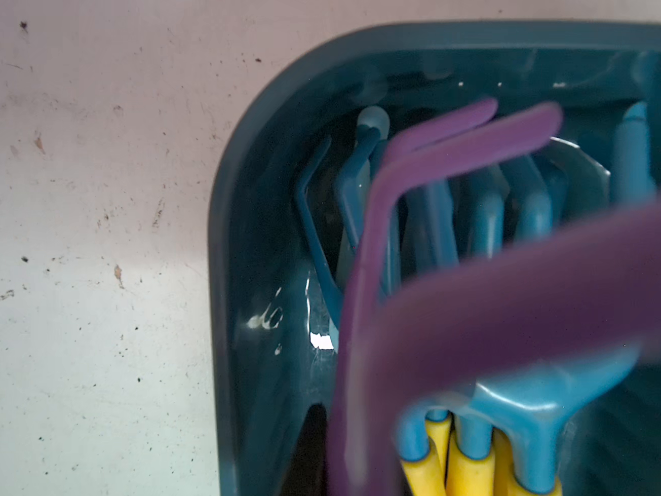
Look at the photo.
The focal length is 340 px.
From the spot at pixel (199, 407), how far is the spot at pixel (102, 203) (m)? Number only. 0.104
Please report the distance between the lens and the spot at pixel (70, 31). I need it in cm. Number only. 13.9
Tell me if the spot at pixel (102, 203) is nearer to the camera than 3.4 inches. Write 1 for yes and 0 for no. 0
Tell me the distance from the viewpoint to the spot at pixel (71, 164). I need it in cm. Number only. 15.2
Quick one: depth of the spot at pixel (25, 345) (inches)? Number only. 6.9
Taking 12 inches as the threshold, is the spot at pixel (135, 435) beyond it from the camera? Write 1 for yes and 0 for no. 0
